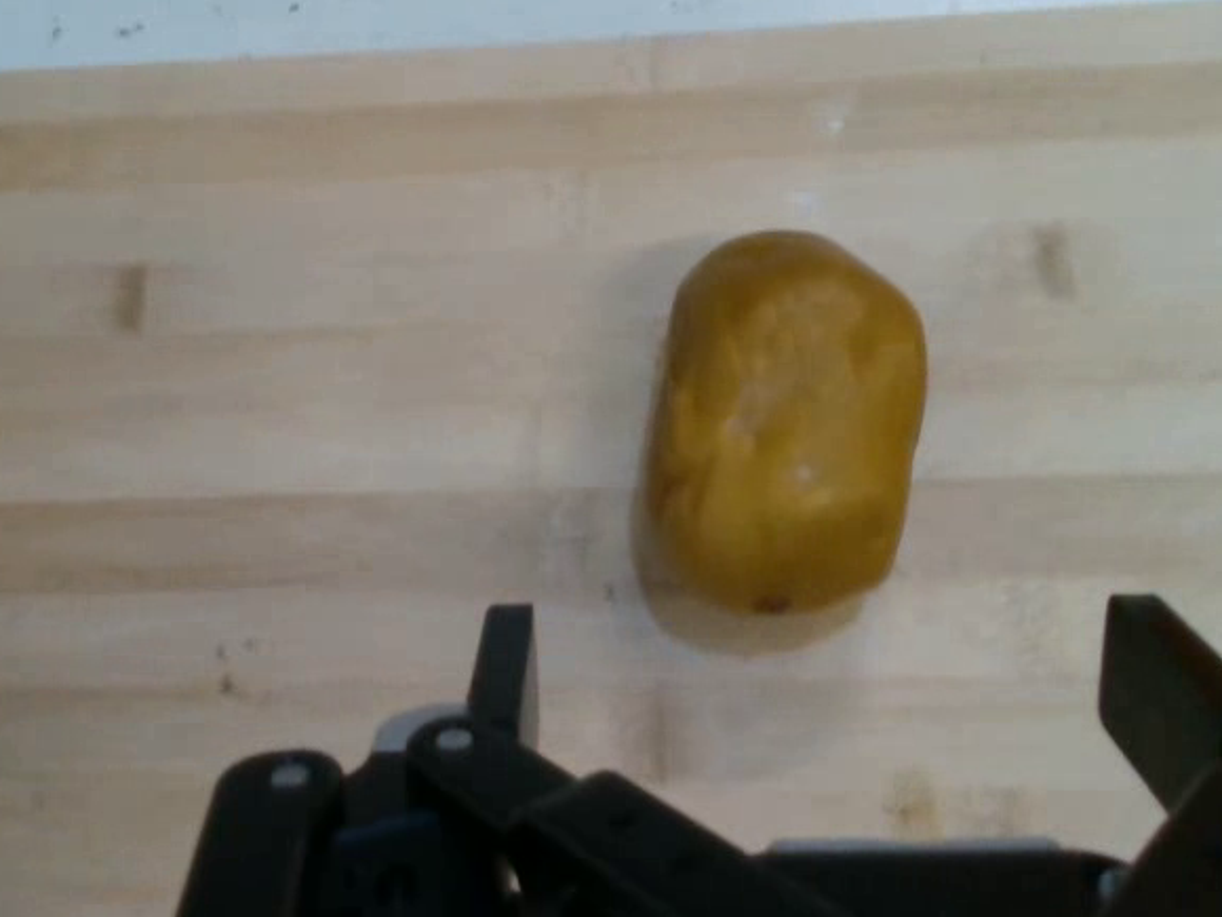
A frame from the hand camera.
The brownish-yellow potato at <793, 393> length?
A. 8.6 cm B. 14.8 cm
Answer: A
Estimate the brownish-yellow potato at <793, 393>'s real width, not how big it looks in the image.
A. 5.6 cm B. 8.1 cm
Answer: A
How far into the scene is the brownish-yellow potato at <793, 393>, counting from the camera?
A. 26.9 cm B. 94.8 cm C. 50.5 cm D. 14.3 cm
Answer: A
